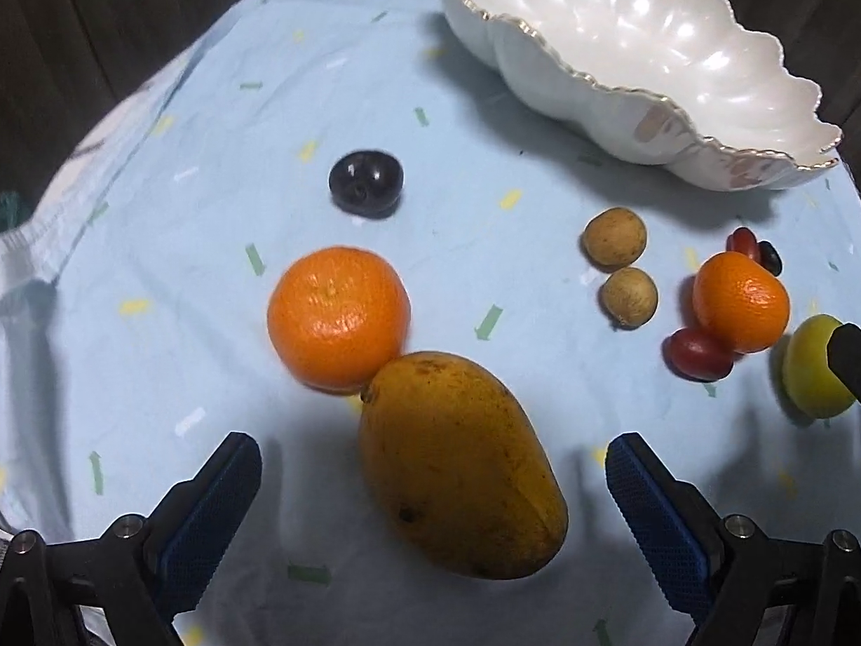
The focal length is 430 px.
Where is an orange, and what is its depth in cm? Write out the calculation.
Pixel: (339, 311)
Edges: (284, 363), (392, 268)
Span in the image = sqrt((392 - 284)^2 + (363 - 268)^2) = 144 px
Physical span: about 4.3 cm
Depth = focal length * physical span / span in the image = 430 * 4.3 / 144 = 12.8 cm
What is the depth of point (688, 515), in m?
0.069
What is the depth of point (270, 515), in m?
0.120
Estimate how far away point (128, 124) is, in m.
0.188
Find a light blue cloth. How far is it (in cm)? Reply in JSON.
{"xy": [128, 348], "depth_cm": 13.8}
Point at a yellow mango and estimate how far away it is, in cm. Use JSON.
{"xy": [451, 453], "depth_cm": 10.3}
